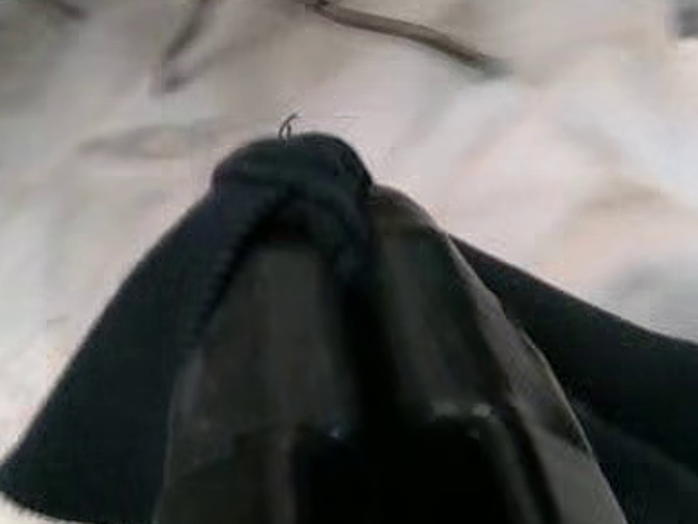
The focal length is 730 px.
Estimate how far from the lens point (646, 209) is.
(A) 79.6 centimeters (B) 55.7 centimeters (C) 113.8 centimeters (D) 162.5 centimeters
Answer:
A
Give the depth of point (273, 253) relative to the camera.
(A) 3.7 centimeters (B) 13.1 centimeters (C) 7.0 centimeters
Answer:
C
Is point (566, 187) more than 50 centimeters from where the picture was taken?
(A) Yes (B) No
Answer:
A
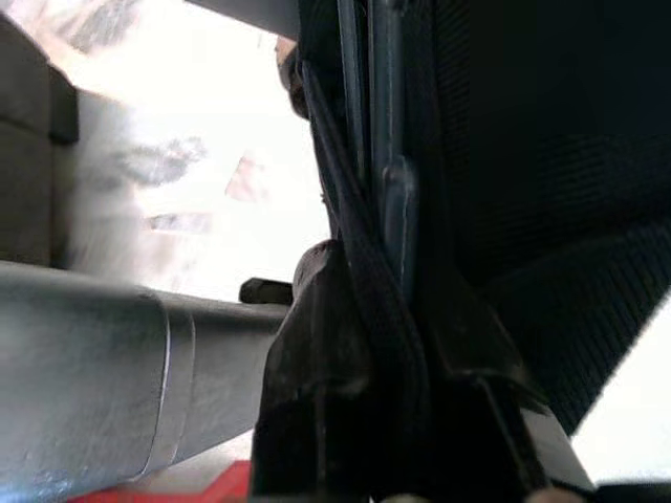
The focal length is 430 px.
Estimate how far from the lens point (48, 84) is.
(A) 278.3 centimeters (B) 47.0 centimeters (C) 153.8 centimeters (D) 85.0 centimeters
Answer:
D
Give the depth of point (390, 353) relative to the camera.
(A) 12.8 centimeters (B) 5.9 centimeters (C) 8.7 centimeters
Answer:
B
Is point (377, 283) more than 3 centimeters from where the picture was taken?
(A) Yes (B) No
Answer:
A
